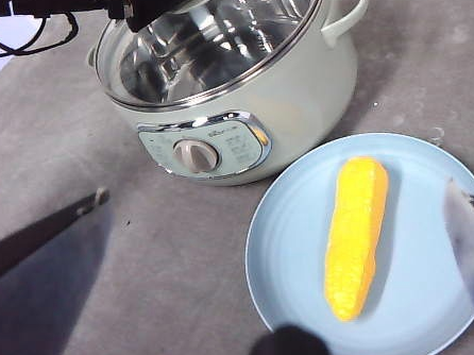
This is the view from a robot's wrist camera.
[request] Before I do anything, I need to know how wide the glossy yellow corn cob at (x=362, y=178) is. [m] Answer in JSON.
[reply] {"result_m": 0.037}
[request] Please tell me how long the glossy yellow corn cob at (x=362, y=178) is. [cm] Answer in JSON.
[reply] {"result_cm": 12.8}
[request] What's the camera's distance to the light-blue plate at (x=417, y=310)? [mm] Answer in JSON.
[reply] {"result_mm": 345}
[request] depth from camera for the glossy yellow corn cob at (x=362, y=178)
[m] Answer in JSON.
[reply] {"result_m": 0.393}
